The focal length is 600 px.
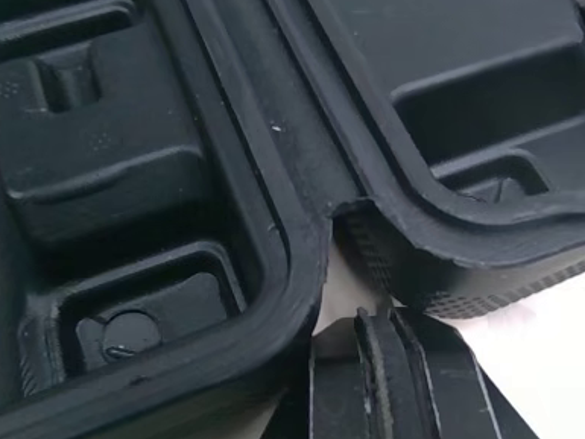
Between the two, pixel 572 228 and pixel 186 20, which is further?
pixel 186 20

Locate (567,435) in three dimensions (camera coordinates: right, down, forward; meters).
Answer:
(0.046, 0.036, 0.093)

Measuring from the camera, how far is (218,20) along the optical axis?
4.00 inches

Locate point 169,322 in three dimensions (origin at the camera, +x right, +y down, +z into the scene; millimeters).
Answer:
(-18, 16, 90)

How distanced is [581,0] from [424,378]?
87 millimetres

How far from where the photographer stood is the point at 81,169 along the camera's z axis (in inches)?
3.85

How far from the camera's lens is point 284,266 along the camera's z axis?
74 mm

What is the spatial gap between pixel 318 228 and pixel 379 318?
0.01 m

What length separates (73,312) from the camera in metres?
0.09

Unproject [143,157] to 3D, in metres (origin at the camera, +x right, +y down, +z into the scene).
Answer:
(-0.022, -0.009, 0.093)

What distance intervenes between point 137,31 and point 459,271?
2.80 inches

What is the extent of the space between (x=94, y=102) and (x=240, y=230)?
1.59 inches

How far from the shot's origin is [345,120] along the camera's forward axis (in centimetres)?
8.7

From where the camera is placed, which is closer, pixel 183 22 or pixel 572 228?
pixel 572 228

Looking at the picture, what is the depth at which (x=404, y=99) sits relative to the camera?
0.10 metres

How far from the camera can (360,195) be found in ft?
0.25

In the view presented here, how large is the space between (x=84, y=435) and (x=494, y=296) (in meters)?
0.06

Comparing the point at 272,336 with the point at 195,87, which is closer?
the point at 272,336

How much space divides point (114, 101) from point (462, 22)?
0.06 m

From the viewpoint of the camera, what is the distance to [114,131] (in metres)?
0.10

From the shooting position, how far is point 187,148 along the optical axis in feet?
0.31
